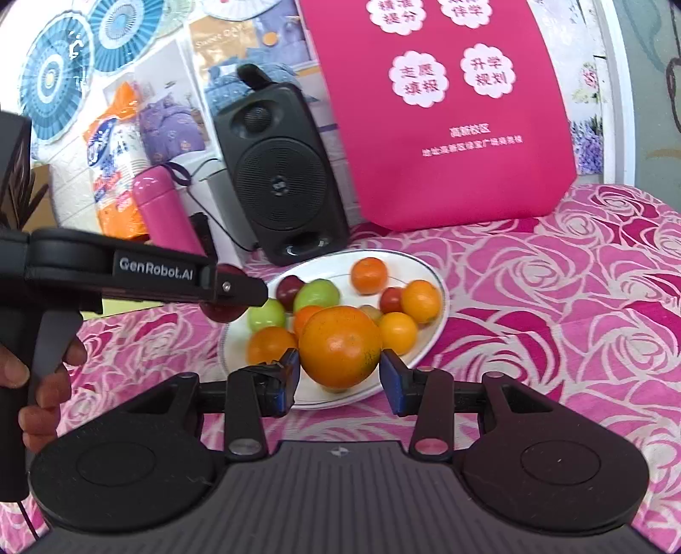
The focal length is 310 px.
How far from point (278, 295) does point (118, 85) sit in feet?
1.673

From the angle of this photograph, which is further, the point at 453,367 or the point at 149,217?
the point at 149,217

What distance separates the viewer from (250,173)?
35.9 cm

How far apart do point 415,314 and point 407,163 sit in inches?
7.85

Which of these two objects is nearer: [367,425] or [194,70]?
[367,425]

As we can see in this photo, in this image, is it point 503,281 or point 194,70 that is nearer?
point 503,281

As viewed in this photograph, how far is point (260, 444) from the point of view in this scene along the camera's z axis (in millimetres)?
58

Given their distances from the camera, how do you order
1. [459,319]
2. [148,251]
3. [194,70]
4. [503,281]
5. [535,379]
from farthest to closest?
1. [194,70]
2. [503,281]
3. [459,319]
4. [535,379]
5. [148,251]

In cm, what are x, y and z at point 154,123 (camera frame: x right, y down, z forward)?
(-32.5, -26.7, 43.9)

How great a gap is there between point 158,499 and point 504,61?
0.446m

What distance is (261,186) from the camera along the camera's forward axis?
36.6cm

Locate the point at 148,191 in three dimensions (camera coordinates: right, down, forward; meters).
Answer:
(-0.250, -0.111, 0.349)

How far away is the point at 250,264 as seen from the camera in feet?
1.518

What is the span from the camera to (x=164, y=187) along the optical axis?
35.9cm

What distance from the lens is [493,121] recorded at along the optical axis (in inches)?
12.28

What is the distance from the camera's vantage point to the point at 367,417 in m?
0.196

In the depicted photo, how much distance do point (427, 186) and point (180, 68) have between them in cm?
43.5

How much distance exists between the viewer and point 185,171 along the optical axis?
1.285 ft

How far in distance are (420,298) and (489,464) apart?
187mm

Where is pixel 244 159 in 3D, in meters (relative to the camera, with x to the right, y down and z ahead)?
(-0.116, -0.141, 0.352)

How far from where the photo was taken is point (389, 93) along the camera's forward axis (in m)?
0.318

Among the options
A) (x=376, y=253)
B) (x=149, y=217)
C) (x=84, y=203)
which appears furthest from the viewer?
(x=84, y=203)

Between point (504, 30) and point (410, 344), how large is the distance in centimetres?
38.5
